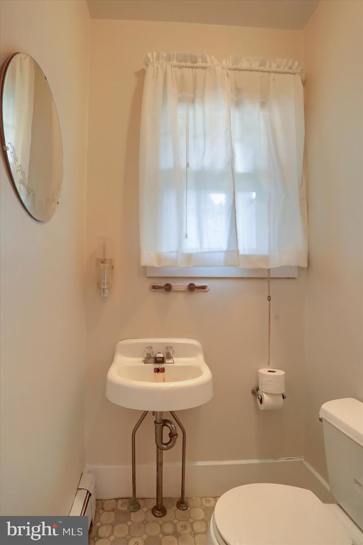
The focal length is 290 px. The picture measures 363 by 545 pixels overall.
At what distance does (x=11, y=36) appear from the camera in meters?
0.77

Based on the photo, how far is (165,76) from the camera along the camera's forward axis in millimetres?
1546

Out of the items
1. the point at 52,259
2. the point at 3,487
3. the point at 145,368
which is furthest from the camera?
the point at 145,368

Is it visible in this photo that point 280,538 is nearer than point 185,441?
Yes

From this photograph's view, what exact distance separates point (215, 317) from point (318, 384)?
2.09 ft

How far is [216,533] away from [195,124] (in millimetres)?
1698

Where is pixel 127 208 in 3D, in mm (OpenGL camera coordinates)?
(-300, 360, -1638)

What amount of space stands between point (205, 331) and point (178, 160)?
0.93m

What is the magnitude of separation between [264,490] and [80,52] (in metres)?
2.09

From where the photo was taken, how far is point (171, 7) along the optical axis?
62.1 inches

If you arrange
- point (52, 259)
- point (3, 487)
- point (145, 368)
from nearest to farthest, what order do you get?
point (3, 487) → point (52, 259) → point (145, 368)

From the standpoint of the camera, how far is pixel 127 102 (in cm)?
164

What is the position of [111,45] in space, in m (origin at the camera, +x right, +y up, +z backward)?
(-0.39, 1.27, -1.65)

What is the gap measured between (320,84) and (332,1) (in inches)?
14.4

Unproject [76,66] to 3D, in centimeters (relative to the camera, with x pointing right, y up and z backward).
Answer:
(-50, 99, -140)

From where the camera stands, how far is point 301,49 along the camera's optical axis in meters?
1.72

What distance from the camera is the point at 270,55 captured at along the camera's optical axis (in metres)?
1.71

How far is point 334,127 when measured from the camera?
142 centimetres

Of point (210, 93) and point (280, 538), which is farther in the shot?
point (210, 93)

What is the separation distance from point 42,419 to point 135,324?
68 cm

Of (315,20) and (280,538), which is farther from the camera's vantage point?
(315,20)

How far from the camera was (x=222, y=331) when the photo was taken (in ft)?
5.40

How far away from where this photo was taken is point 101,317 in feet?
5.29
